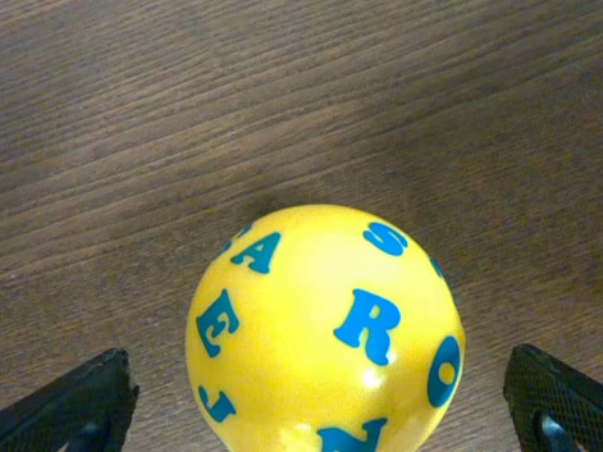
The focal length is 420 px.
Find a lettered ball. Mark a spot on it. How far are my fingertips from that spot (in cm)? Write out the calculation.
Where the fingertips would meet: at (319, 369), depth ≈ 9.5 cm
Lettered ball: at (327, 334), depth ≈ 8.4 cm
Forward = object depth − fingertip depth = 8.4 − 9.5 = -1.1 cm
Right of the fingertips ≈ 0.2 cm
Down from the fingertips ≈ -1.1 cm
Straight-line distance = √(forward² + right² + down²) = √((-1.1)² + 0.2² + (-1.1)²) = 1.6 cm
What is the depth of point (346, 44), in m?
0.154
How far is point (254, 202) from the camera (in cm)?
14.9
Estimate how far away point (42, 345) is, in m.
0.150
